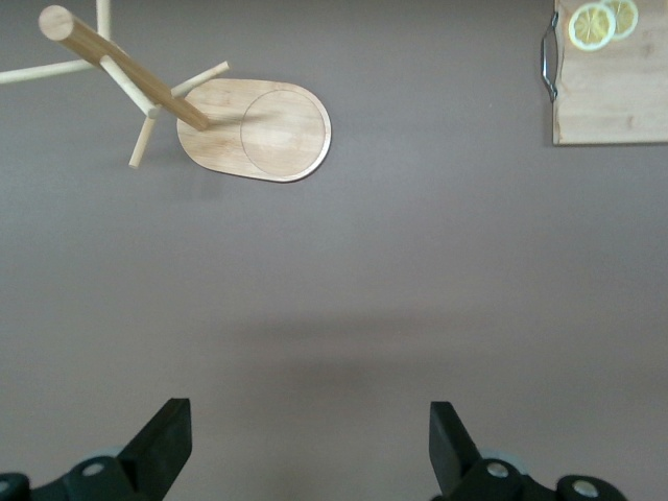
1. Locate the rack and estimate the distance from the camera (inches).
262,129, 22.6 in
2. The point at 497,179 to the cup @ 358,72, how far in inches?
no cup in this image
3. Give the depth of the point at 50,139 relative to the camera. Report lengths in inches.
23.2
